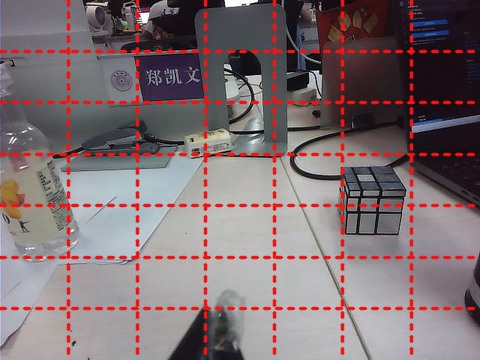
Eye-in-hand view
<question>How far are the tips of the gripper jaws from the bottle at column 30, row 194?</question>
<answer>About 31.9 centimetres</answer>
